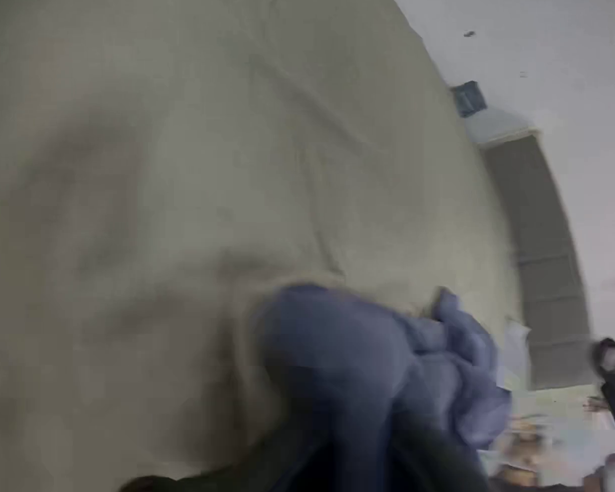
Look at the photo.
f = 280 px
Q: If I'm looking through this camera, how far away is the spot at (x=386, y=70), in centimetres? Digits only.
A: 31.3
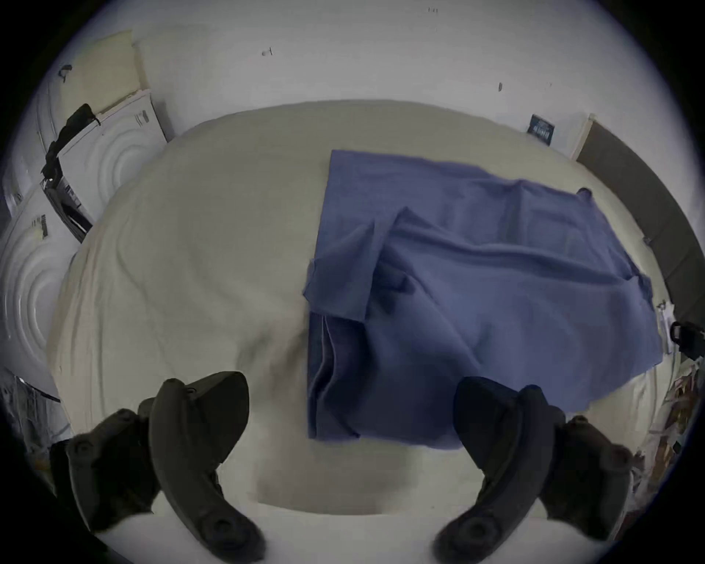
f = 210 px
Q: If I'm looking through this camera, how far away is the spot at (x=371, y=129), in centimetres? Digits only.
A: 33.6
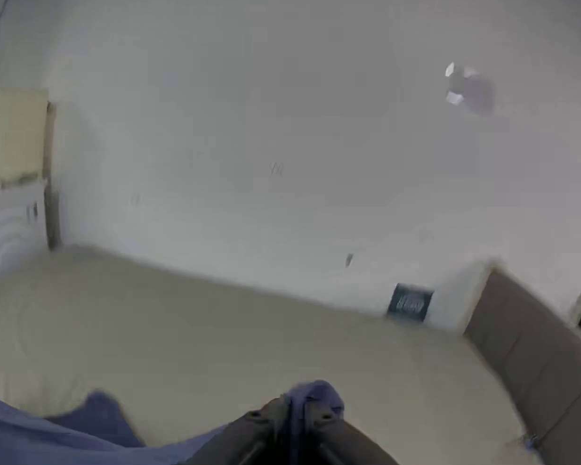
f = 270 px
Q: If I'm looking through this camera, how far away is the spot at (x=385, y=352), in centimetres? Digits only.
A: 74.1
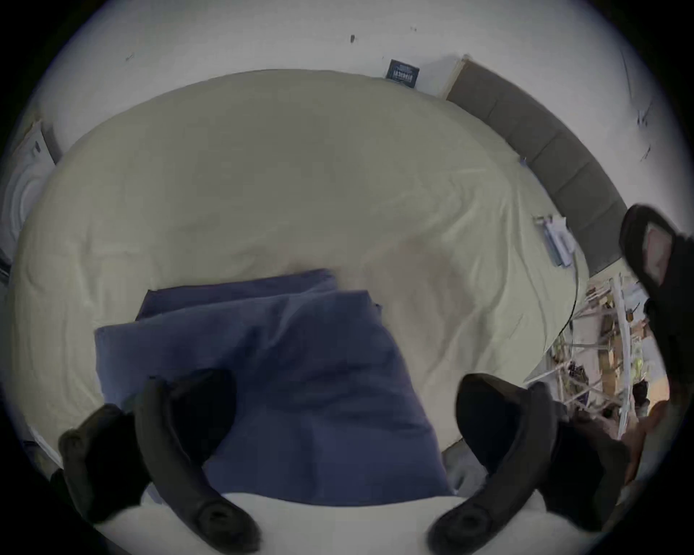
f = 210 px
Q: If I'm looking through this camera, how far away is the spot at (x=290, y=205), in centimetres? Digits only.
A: 19.0
